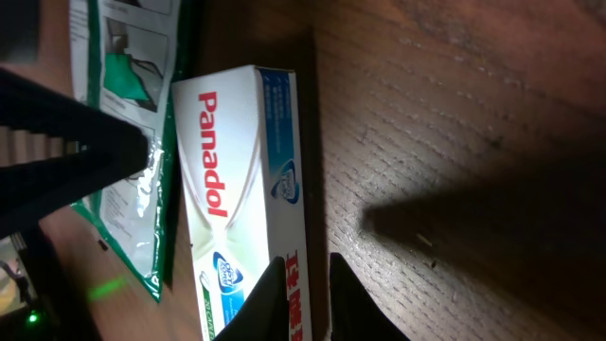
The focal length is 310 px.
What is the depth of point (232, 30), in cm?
13.3
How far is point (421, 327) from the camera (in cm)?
10.2
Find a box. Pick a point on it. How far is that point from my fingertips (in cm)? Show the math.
Where the fingertips would meet: at (299, 282), depth ≈ 9.5 cm
Box: at (237, 113), depth ≈ 10.2 cm
Ahead = object depth − fingertip depth = 10.2 − 9.5 = 0.7 cm
Right of the fingertips ≈ -2.1 cm
Down from the fingertips ≈ -5.3 cm
Straight-line distance = √(ahead² + right² + down²) = √(0.7² + (-2.1)² + (-5.3)²) = 5.7 cm
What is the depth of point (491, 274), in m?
0.086
